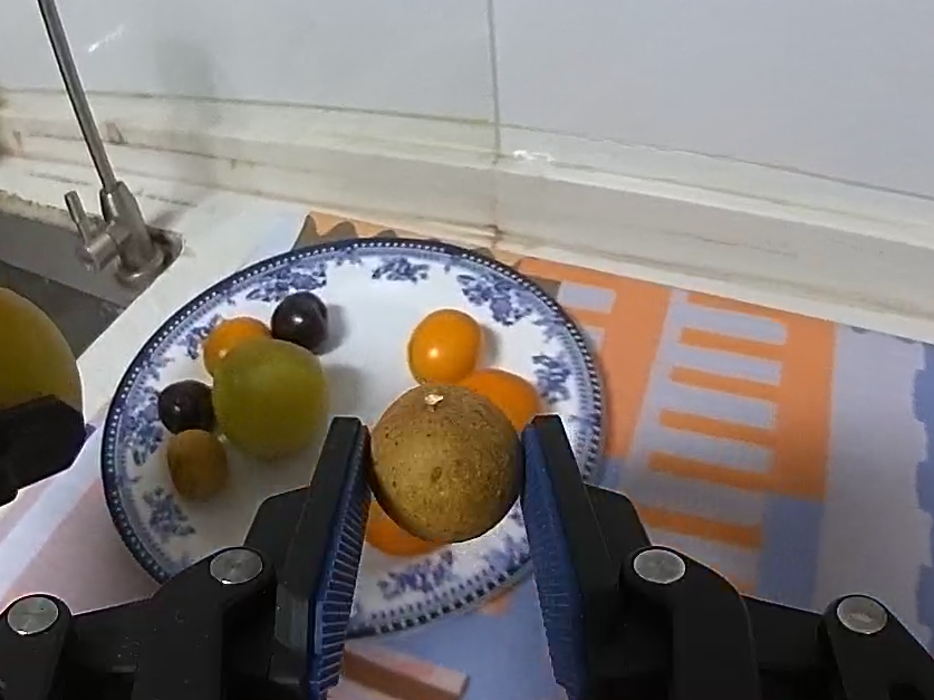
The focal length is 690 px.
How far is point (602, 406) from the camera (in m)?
0.27
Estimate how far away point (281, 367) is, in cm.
26.0
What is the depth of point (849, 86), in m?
0.27
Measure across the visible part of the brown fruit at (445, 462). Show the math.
Actual size ≈ 2.7 cm
Edge pixels: (445, 385), (445, 542)
Size in pixels = 542 - 385 = 157 px
